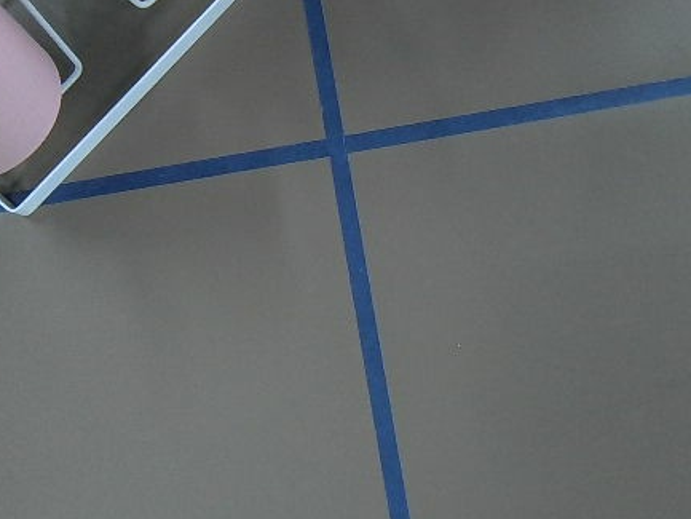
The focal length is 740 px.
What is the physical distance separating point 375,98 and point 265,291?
11.9 cm

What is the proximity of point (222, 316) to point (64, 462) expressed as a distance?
0.110 metres

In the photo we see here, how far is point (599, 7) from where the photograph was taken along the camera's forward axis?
39.8 cm

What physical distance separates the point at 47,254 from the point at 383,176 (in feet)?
0.600

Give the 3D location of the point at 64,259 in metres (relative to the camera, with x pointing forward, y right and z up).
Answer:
(0.395, -0.148, 0.000)

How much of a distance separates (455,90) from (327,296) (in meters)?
0.130

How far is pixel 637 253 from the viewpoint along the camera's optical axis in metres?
0.385

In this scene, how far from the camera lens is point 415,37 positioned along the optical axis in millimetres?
400

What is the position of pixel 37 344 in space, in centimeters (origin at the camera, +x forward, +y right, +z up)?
(39.2, -16.1, -4.4)

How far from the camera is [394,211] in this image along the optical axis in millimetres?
392

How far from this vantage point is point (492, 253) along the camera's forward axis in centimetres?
38.8

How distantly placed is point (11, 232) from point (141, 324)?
86 millimetres

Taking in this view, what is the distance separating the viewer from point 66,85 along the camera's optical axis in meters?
0.399

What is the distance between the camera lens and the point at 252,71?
402mm

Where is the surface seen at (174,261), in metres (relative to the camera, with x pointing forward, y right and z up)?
(0.393, -0.090, -0.001)

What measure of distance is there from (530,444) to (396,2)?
24.5 centimetres

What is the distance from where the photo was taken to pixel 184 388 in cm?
38.7

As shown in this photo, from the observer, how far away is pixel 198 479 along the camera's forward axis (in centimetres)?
38.2
